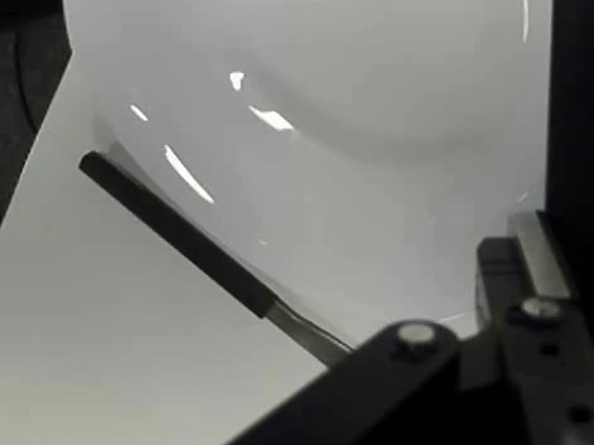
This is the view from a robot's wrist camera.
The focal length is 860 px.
Input: how far the white plate @ x=375, y=11 from the spot at x=327, y=156
Reply in plain English.
Output: Between the white plate @ x=375, y=11 and the spot at x=327, y=156, the distance is 65 millimeters.
Input: Depth of the white plate @ x=375, y=11 from the viewer? Reply in plain English.
Output: Seen from the camera, the white plate @ x=375, y=11 lies at a depth of 312 millimeters.
Input: Report the depth value at the spot at x=327, y=156. Reply in plain English.
Output: The range from the camera to the spot at x=327, y=156 is 351 millimeters.
Input: What distance is there between the spot at x=279, y=343 and the spot at x=128, y=10? Reply in plain English.
Output: A straight line from the spot at x=279, y=343 to the spot at x=128, y=10 would be 171 millimeters long.
Input: How far back from the lens is the spot at x=391, y=107? Reply in plain English.
Output: The camera is separated from the spot at x=391, y=107 by 327 millimeters.
Input: The spot at x=279, y=343 — depth? Reply in plain English.
Output: The estimated depth of the spot at x=279, y=343 from the camera is 422 millimeters.
Input: how far away is the spot at x=128, y=10 from the camera in this shot
Reply in plain English.
Output: The camera sees the spot at x=128, y=10 at a depth of 343 millimeters.
